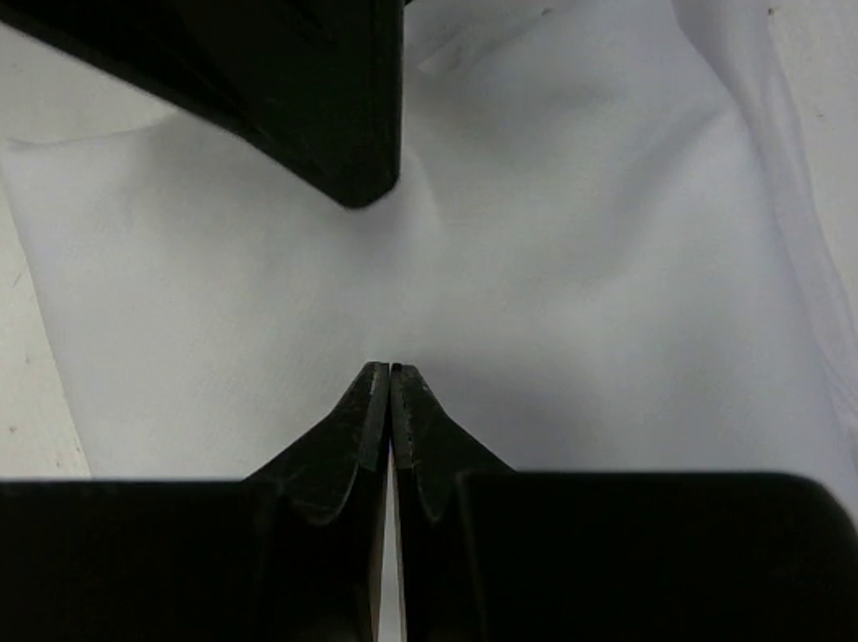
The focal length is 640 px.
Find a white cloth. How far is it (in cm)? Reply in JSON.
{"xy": [597, 266], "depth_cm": 14.5}
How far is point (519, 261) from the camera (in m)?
0.149
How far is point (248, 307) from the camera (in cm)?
16.0
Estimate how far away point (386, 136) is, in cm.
11.3
